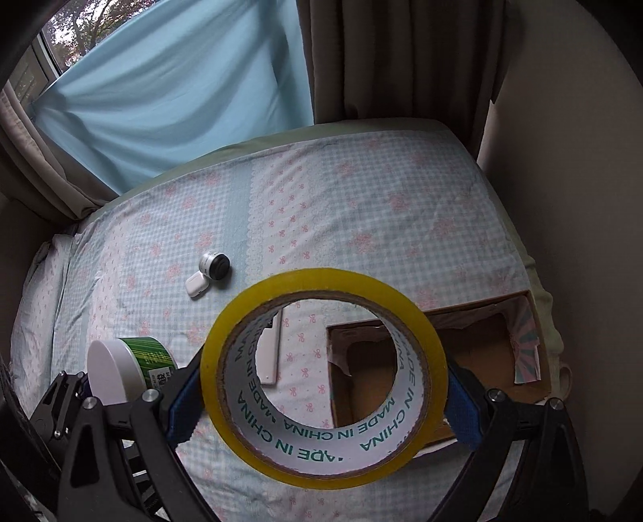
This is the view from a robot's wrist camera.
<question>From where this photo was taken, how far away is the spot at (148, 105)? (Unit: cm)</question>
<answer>Around 59.5 cm</answer>
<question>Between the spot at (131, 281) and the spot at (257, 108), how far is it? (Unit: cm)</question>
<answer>Around 73.9 cm</answer>
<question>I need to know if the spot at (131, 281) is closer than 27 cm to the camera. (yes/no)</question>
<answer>No</answer>
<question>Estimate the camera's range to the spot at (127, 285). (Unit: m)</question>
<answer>Around 0.517 m</answer>
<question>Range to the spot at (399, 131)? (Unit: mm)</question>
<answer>Around 563 mm</answer>
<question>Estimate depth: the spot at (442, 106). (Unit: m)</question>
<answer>Around 0.599 m</answer>
